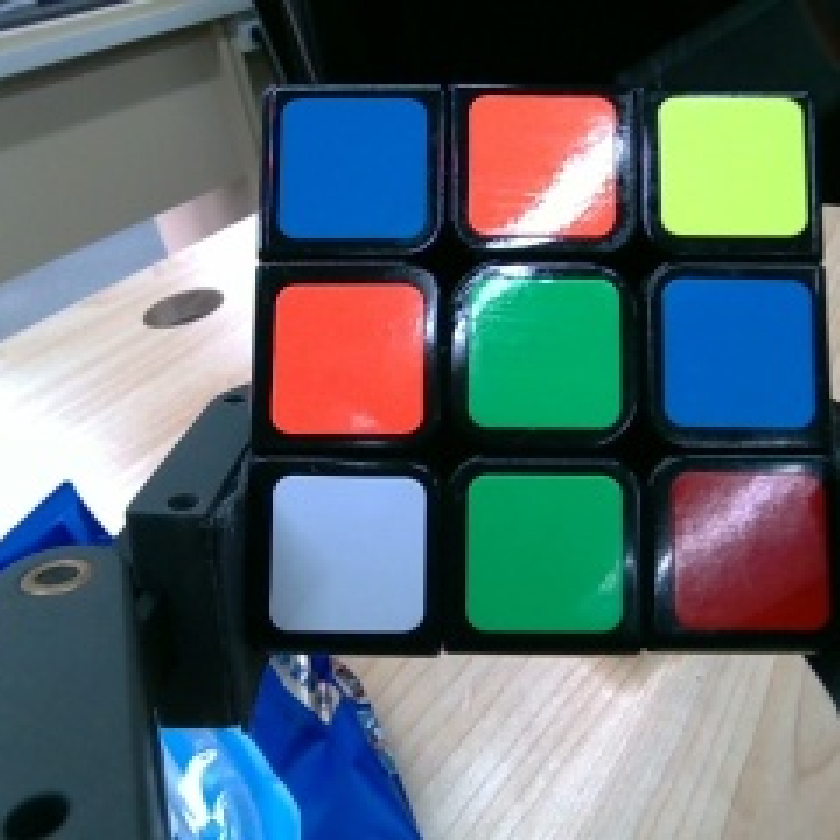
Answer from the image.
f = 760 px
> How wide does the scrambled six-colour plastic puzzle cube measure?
6.1 cm.
